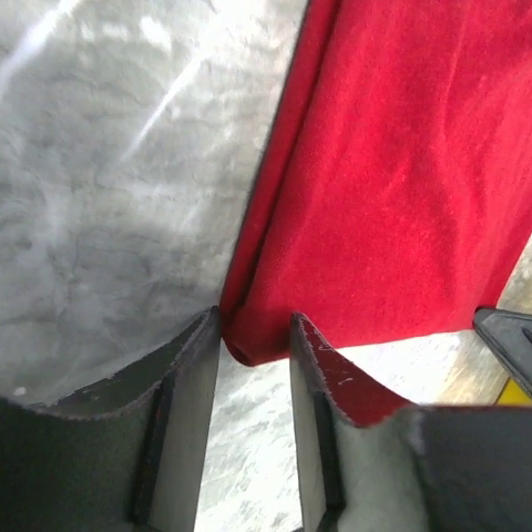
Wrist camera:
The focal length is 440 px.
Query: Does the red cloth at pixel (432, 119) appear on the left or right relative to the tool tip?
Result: right
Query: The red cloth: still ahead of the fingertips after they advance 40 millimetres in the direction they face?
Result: yes
